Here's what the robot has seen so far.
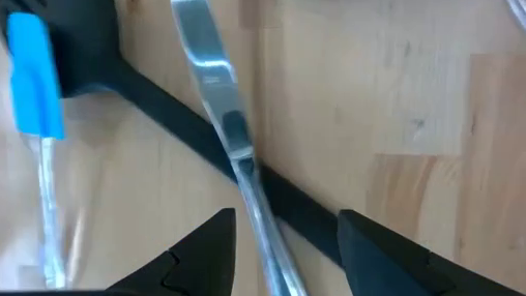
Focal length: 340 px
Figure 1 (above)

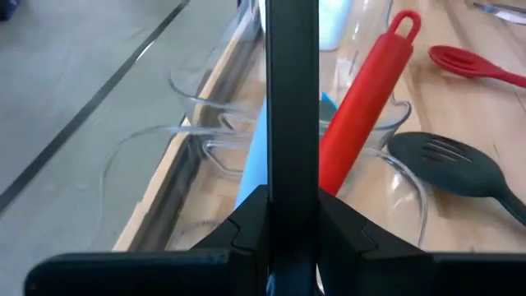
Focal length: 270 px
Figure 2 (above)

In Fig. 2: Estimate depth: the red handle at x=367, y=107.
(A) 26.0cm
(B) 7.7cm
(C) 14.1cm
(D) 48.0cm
(C) 14.1cm
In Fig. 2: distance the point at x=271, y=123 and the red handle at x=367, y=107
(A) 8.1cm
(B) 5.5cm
(A) 8.1cm
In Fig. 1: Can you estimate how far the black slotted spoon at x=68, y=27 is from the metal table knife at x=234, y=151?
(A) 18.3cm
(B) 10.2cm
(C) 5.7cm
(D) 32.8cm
(B) 10.2cm
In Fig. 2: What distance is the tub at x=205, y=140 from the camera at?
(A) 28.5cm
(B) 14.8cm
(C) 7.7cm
(A) 28.5cm
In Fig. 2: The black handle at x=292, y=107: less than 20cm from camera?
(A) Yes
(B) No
(A) Yes
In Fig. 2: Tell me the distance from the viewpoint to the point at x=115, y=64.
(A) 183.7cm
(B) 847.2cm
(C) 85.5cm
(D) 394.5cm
(A) 183.7cm
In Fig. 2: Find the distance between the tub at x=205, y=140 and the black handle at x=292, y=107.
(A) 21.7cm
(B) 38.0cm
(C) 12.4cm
(A) 21.7cm
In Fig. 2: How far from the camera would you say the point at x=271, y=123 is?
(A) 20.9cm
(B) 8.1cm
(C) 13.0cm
(B) 8.1cm
